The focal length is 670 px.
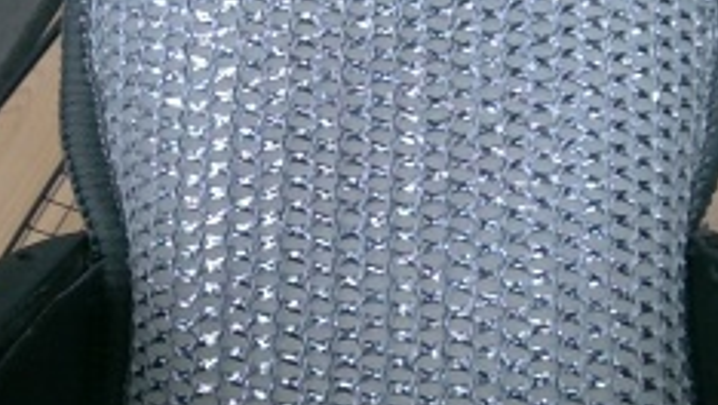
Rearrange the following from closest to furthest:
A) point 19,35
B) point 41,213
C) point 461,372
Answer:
point 461,372 < point 41,213 < point 19,35

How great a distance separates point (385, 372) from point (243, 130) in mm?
34

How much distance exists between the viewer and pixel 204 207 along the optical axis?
3.19 inches

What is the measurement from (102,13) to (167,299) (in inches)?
1.50

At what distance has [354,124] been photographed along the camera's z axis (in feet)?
0.28

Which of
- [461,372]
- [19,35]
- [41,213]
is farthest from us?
[19,35]

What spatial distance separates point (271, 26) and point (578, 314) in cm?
5.2

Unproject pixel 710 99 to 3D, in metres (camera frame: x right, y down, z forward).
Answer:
(0.046, -0.013, 0.090)

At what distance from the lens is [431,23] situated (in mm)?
87

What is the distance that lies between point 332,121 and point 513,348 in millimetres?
35

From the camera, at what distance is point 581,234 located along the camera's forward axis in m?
0.08

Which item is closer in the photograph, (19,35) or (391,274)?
(391,274)

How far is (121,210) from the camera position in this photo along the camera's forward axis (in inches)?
3.23

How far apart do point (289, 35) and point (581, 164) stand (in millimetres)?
40

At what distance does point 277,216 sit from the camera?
81 mm

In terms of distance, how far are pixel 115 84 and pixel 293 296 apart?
0.116 ft

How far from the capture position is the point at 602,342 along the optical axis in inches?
3.23

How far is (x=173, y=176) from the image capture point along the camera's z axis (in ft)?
0.27

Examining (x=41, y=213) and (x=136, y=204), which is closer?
(x=136, y=204)

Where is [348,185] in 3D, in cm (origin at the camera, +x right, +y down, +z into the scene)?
(-0.1, -0.2, 8.3)

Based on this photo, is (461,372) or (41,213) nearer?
(461,372)

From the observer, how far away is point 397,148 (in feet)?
0.28

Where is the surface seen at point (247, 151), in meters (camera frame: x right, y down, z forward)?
(-0.014, -0.006, 0.082)
